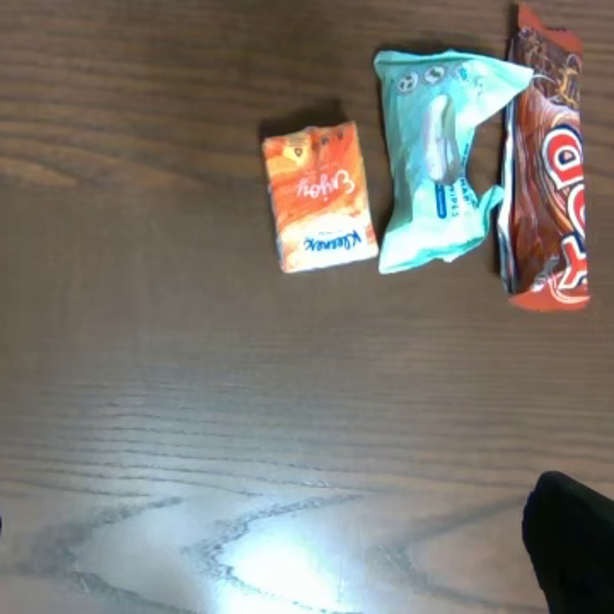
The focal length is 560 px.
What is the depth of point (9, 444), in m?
0.320
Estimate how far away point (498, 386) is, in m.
0.333
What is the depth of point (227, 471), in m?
0.327
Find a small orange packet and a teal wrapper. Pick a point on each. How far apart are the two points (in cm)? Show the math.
Small orange packet: at (311, 156), depth ≈ 29.5 cm
Teal wrapper: at (451, 87), depth ≈ 28.4 cm
Gap in the image plane ≈ 7.8 cm
Depth gap = 29.5 - 28.4 = 1.1 cm
Straight-line distance = √(gap in the image plane² + depth gap²) = √(7.8² + 1.1²) = 7.9 cm
